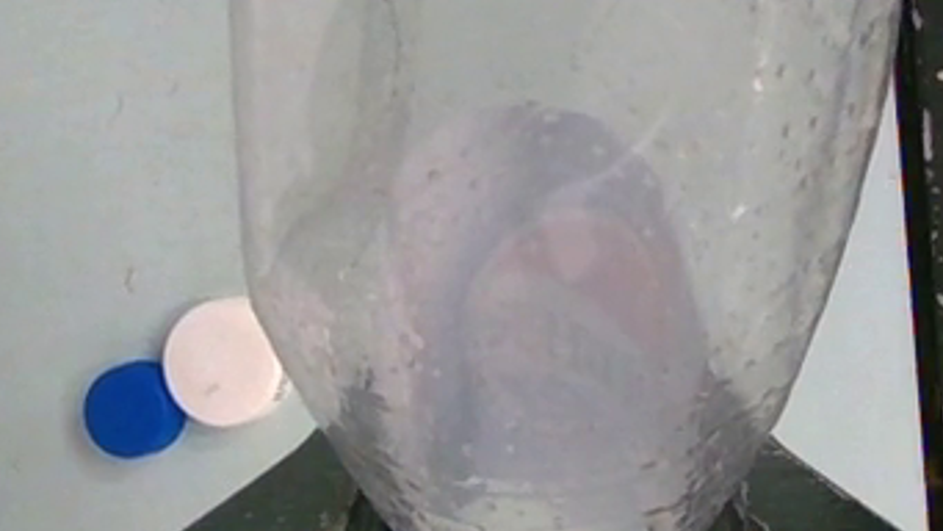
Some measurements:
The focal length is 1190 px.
Question: The white cap @ (222, 360) sits toward which compass direction, west or east, if this photo was taken with the camera level and looking south?
Answer: East.

Question: Suppose I mirror this picture across its vertical axis. Would the white cap @ (222, 360) then appear on the left or right?
Answer: Right.

